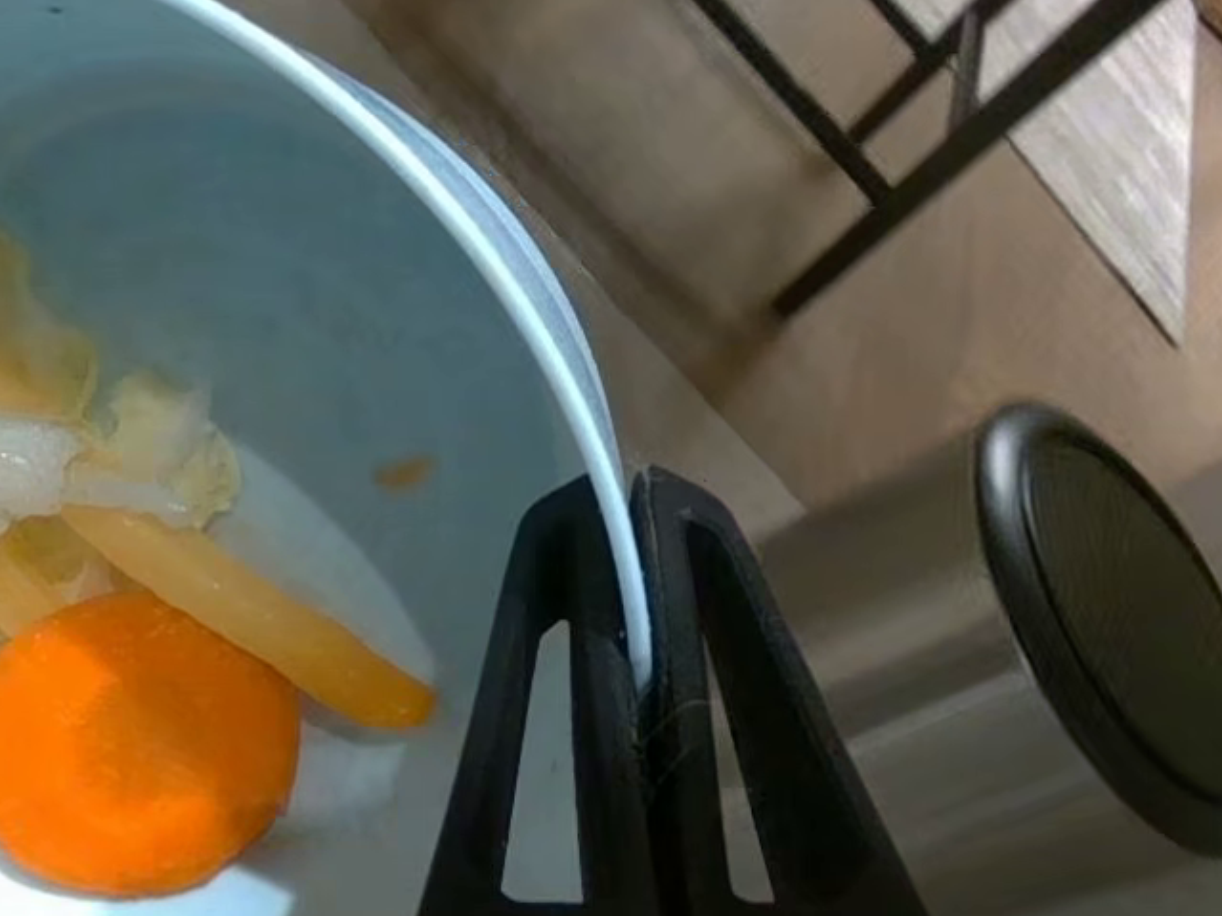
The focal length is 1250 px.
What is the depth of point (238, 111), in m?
0.138
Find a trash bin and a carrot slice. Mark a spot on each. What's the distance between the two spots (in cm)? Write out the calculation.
Trash bin: at (1008, 612), depth ≈ 45.6 cm
Carrot slice: at (132, 723), depth ≈ 16.0 cm
Offset across the image ≈ 22.7 cm
Depth offset = 45.6 - 16.0 = 29.6 cm
Distance = sqrt(offset across the image^2 + depth offset^2) = sqrt(22.7^2 + 29.6^2) = 37.3 cm
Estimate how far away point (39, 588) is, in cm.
15.8
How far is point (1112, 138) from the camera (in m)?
1.907
